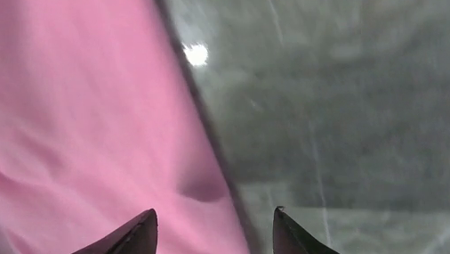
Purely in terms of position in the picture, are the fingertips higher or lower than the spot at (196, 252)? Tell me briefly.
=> In the picture, the fingertips appear higher than the spot at (196, 252).
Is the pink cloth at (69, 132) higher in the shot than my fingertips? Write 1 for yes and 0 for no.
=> 1.
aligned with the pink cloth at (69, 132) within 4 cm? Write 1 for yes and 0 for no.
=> 0
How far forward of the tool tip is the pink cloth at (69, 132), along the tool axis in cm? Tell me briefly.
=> To be level with the pink cloth at (69, 132), the gripper must still advance 3.6 cm.
